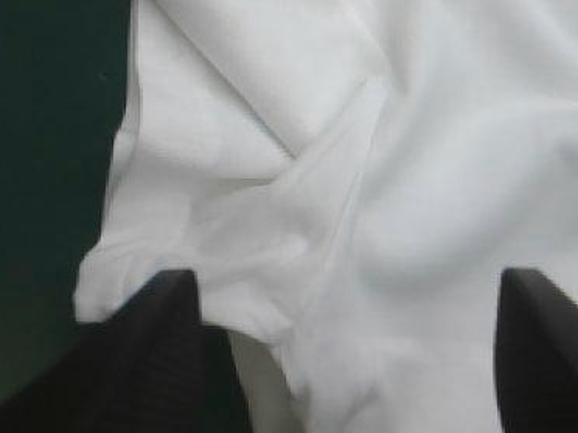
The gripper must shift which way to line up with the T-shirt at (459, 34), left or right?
right

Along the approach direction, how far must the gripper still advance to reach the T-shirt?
about 14 cm

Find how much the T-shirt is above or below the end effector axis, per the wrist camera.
1 cm up

